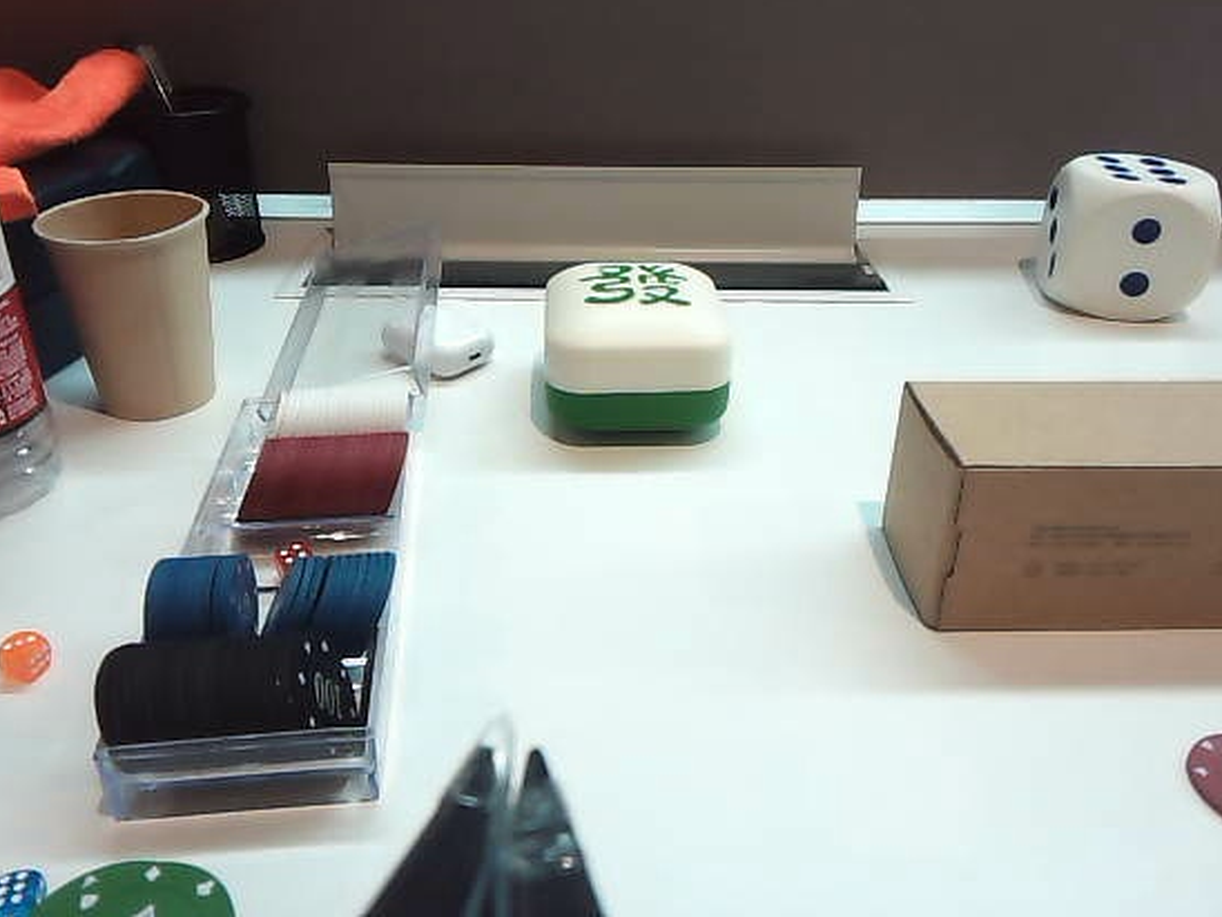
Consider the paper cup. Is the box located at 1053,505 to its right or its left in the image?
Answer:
right
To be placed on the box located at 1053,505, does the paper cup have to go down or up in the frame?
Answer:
down
